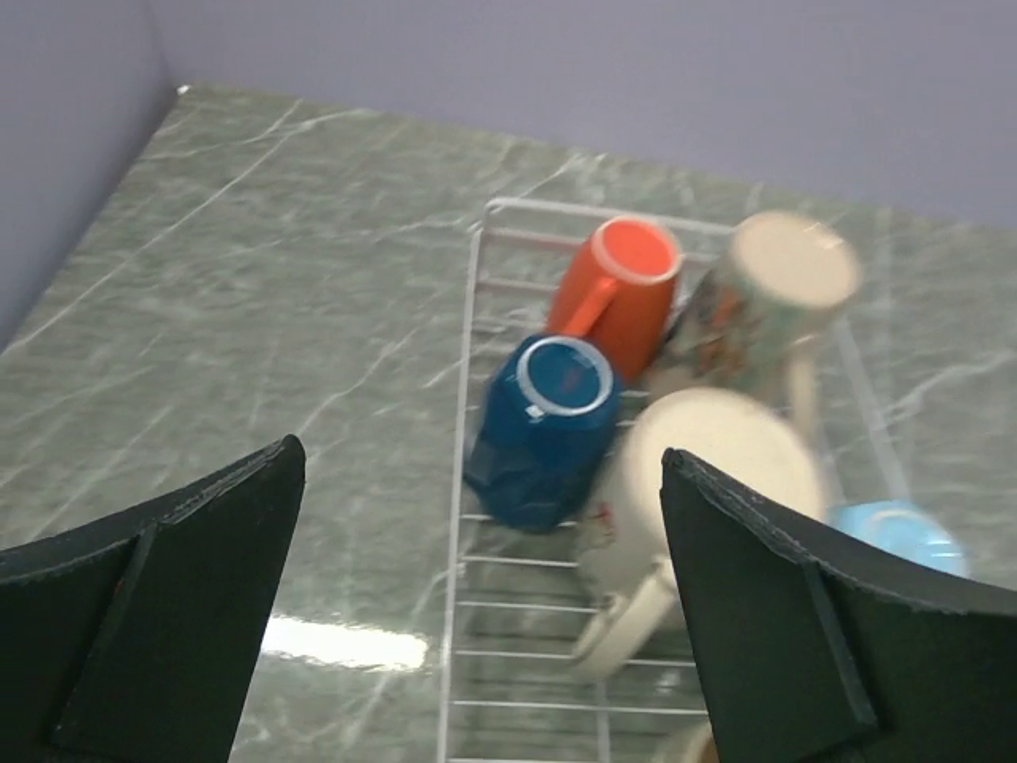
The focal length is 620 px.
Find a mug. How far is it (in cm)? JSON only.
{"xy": [545, 433], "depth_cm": 30.3}
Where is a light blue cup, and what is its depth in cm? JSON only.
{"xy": [898, 528], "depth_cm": 29.5}
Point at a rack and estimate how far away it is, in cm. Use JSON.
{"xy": [517, 600], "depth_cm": 40.7}
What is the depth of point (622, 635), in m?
0.28
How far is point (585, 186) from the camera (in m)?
0.65
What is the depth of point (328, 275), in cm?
53.3
